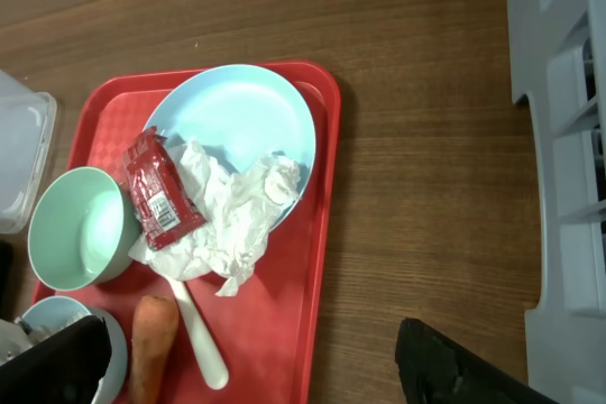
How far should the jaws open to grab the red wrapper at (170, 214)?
About 4.8 centimeters
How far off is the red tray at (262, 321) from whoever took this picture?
About 30.3 centimeters
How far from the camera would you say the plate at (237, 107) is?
About 36.2 centimeters
